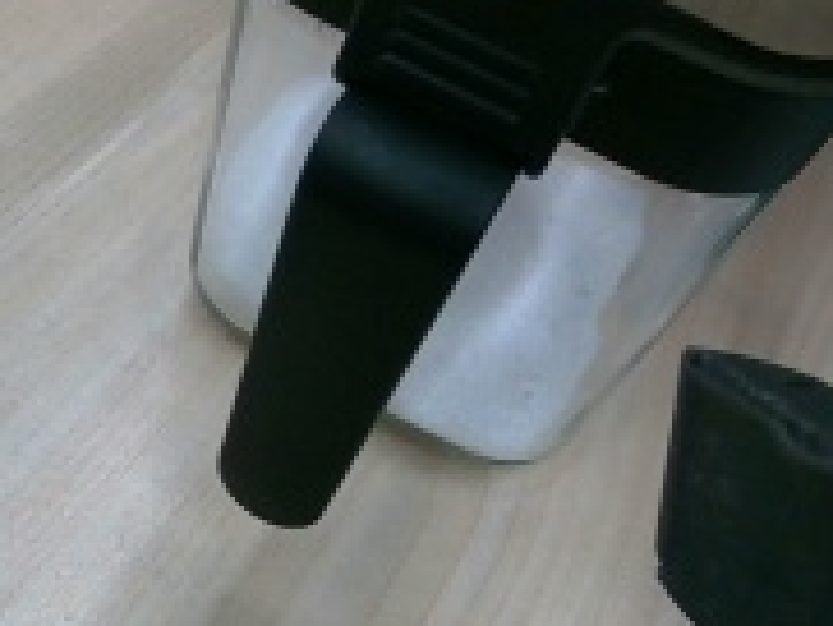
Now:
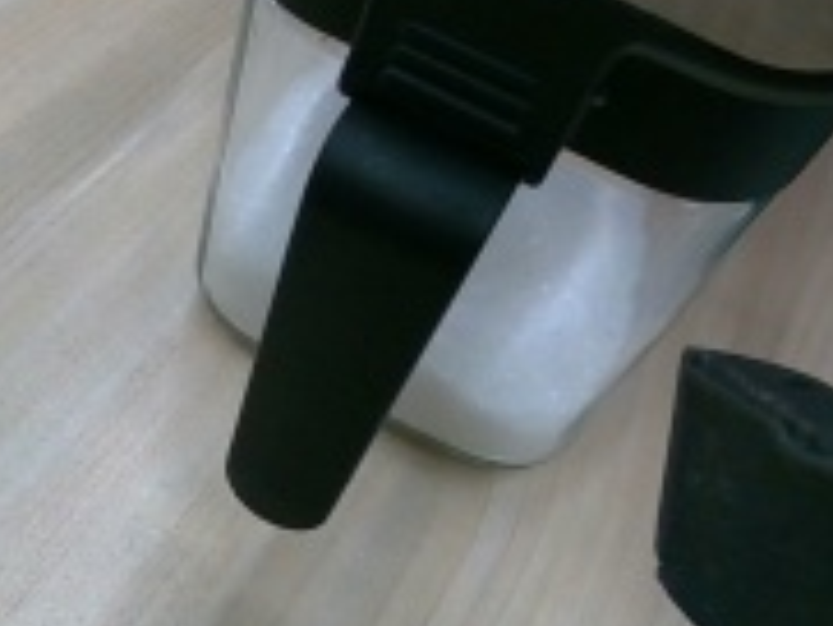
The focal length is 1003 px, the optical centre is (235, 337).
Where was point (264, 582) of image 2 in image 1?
[257, 580]
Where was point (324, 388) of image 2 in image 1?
[318, 384]
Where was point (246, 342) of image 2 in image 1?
[239, 337]
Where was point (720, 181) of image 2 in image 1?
[723, 173]
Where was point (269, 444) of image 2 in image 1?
[262, 439]
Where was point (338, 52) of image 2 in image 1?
[334, 40]
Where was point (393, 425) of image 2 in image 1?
[388, 421]
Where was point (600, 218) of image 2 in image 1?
[601, 211]
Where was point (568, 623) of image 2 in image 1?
[565, 623]
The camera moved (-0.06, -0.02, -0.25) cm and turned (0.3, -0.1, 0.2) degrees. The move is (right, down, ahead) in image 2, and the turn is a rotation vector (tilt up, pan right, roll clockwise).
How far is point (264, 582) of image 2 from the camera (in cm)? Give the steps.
Match in image 1: (257, 580)
Lens distortion: small
Corrected for the turn = (257, 580) rotated by (-0.3, 0.1, -0.2) degrees = (260, 585)
Parallax in x = 260 - 264 = -4 px, too small to triangulate
Depth ≈ 14.8 cm
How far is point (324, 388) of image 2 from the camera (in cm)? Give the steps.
Match in image 1: (318, 384)
Lens distortion: small
Corrected for the turn = (318, 384) rotated by (-0.3, 0.1, -0.2) degrees = (320, 389)
Parallax in x = 320 - 324 = -4 px, too small to triangulate
Depth ≈ 11.3 cm
